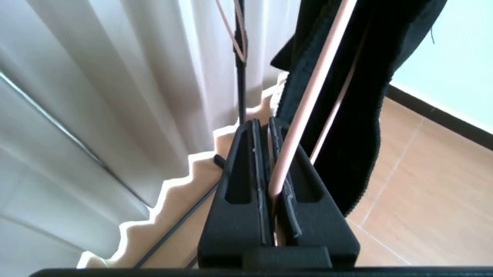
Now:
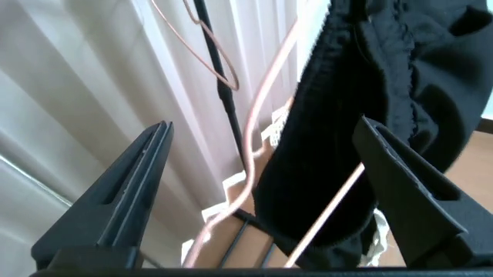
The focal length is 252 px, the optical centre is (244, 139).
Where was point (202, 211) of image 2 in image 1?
[189, 156]
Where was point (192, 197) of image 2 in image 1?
[182, 140]
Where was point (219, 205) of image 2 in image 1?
[206, 152]
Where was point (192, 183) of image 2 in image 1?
[185, 127]
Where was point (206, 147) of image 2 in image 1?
[205, 95]
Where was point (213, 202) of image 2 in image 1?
[202, 149]
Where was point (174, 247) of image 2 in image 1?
[157, 182]
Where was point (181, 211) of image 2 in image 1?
[169, 152]
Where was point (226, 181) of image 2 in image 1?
[216, 131]
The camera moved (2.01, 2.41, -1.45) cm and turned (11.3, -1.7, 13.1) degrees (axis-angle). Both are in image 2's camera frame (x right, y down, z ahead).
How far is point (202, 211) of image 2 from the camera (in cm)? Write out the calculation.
Match in image 1: (189, 156)
Lens distortion: small
Corrected for the turn = (189, 156) rotated by (-11.3, 1.7, -13.1) degrees = (206, 218)
Parallax in y = 218 - 211 = 7 px, too small to triangulate
Depth ~ 118.2 cm
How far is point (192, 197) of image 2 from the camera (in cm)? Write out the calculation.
Match in image 1: (182, 140)
Lens distortion: small
Corrected for the turn = (182, 140) rotated by (-11.3, 1.7, -13.1) degrees = (196, 203)
Parallax in y = 203 - 197 = 6 px, too small to triangulate
Depth ~ 107.2 cm
